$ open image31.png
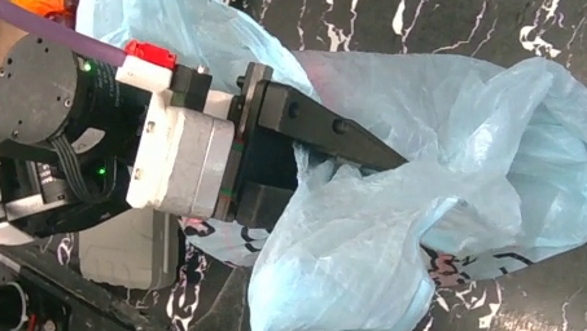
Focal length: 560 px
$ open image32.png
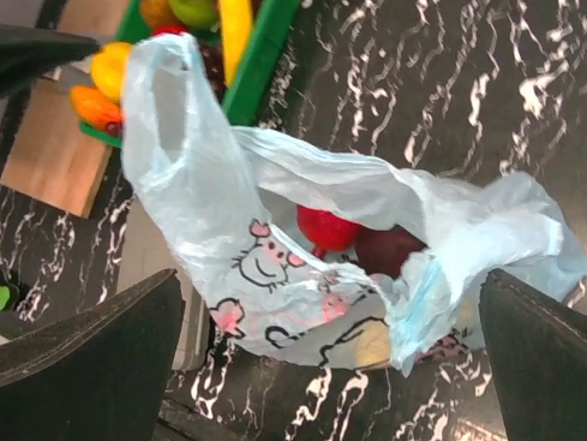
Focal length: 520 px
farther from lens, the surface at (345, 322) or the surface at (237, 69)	The surface at (237, 69)
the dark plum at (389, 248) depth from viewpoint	45.8cm
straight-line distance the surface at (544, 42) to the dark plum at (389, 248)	25.3cm
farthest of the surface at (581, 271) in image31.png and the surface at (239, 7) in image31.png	The surface at (239, 7) in image31.png
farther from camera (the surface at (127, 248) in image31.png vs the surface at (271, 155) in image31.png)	The surface at (127, 248) in image31.png
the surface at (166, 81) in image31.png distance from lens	22.0cm
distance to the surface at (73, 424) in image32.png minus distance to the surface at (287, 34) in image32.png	-55.6cm
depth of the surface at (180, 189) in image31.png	22.4cm
